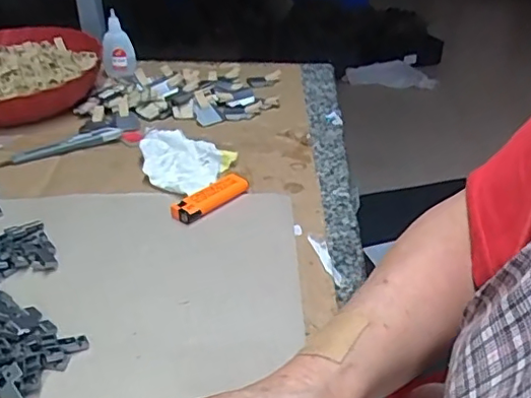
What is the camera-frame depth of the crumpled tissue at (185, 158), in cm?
59.1
